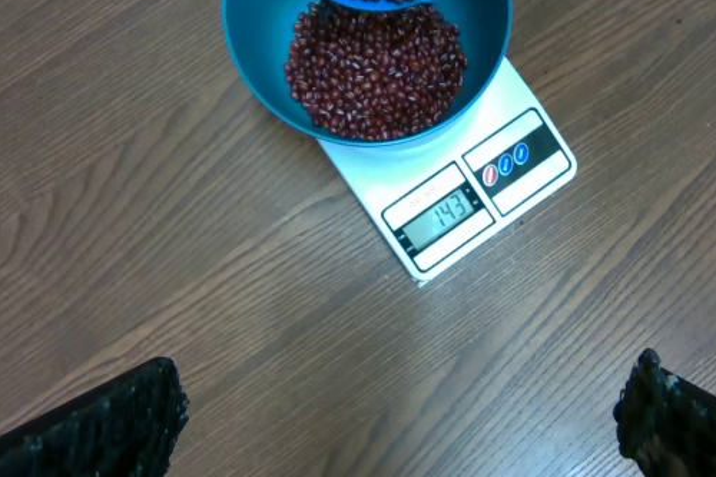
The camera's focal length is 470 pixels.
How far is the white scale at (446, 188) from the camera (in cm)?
35.5
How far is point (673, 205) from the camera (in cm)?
37.1
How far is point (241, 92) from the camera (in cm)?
36.6
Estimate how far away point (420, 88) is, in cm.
30.6
